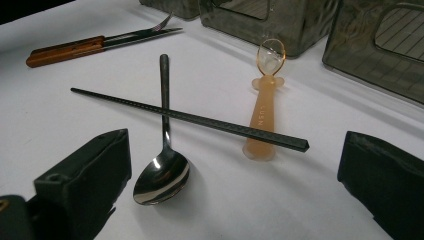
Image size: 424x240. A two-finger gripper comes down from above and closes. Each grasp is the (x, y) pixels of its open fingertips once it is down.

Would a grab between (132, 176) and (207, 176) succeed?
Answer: Yes

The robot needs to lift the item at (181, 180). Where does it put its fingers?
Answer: [[130, 177], [208, 175]]

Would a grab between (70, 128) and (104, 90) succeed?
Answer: No

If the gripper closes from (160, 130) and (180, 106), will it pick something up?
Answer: Yes

